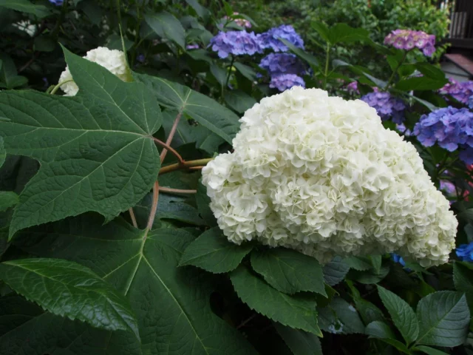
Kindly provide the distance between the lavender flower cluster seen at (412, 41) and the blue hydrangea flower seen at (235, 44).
About 0.524 metres.
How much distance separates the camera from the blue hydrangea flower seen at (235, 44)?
About 1.392 metres.
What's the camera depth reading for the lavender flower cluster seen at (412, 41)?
About 1.667 metres.
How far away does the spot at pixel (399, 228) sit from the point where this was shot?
About 0.816 metres.
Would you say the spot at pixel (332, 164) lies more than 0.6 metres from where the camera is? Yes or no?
Yes.
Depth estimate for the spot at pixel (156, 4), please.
About 1.424 metres.
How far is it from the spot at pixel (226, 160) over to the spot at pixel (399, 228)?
About 0.231 metres.
